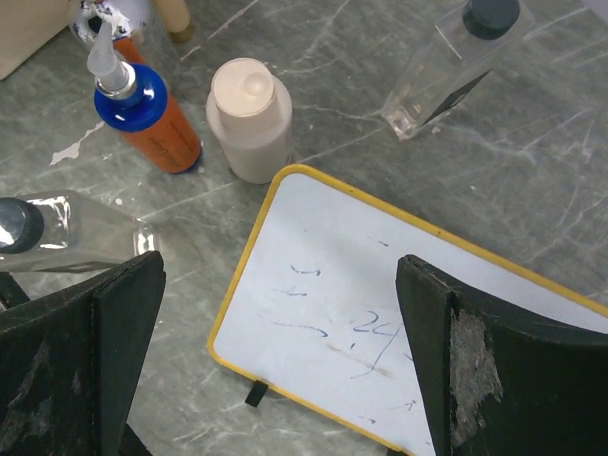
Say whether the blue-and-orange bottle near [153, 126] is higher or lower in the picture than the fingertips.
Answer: Higher.
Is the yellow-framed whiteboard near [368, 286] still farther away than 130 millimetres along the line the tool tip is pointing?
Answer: Nope.
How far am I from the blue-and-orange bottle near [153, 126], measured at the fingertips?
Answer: 212 millimetres.
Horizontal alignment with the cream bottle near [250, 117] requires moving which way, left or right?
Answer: Left.
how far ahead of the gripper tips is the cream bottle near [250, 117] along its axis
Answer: 150 millimetres.
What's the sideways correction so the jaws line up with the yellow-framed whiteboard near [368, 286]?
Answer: Right: 60 millimetres.
